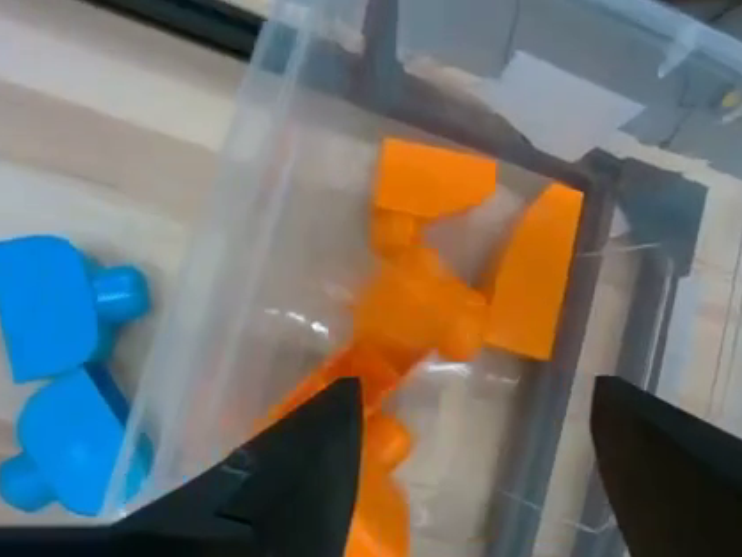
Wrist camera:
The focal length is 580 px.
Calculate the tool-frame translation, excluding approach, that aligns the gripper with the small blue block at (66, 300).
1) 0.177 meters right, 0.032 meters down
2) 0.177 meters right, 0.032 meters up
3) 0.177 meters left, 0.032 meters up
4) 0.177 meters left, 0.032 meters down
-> 4
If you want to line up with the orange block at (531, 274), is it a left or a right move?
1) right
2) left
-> 1
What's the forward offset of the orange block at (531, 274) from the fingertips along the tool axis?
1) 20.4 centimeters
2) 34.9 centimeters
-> 1
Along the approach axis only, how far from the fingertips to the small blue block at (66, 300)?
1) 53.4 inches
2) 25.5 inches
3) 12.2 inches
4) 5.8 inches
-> 4
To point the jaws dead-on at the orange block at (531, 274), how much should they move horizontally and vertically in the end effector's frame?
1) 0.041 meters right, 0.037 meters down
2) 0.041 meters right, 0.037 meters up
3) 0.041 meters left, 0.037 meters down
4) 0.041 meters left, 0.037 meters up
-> 1
